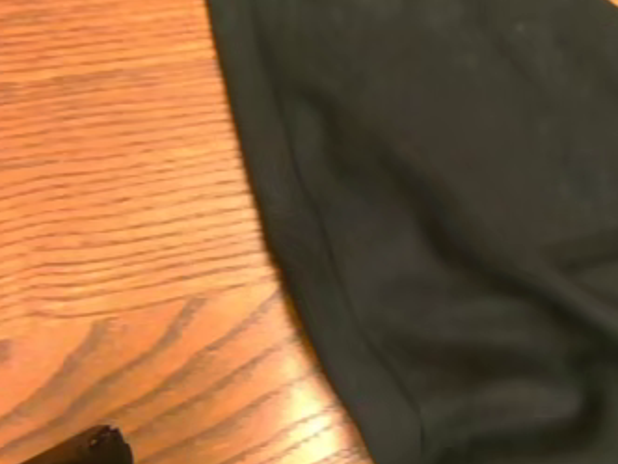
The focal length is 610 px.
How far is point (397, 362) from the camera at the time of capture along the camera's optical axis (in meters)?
0.22

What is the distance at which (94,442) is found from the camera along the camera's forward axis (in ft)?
0.30

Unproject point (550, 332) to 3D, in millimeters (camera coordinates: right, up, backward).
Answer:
(92, -39, -220)

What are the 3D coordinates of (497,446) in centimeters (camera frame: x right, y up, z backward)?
(6.8, -7.7, -20.7)

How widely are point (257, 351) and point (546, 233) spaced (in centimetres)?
12.0

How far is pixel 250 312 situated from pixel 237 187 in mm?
47

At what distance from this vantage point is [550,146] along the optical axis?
0.24m

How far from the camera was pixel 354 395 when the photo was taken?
212mm

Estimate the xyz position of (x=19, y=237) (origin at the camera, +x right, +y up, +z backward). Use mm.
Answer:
(-96, -2, -227)

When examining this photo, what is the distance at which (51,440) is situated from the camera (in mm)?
211

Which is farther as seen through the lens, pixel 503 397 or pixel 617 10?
pixel 617 10

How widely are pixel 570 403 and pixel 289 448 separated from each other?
104 millimetres

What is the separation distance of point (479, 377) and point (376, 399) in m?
0.04

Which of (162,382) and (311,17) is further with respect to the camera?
(311,17)

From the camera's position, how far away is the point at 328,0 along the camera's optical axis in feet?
0.83

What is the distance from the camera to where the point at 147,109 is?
0.24m

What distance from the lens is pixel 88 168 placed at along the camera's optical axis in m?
0.23

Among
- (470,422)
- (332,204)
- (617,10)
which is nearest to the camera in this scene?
(470,422)

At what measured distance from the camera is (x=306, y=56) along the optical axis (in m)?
0.25

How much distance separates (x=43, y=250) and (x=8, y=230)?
1.4cm

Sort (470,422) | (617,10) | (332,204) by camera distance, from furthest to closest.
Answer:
(617,10)
(332,204)
(470,422)

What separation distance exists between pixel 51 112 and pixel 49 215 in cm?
3.8

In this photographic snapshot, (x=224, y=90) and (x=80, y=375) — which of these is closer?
(x=80, y=375)
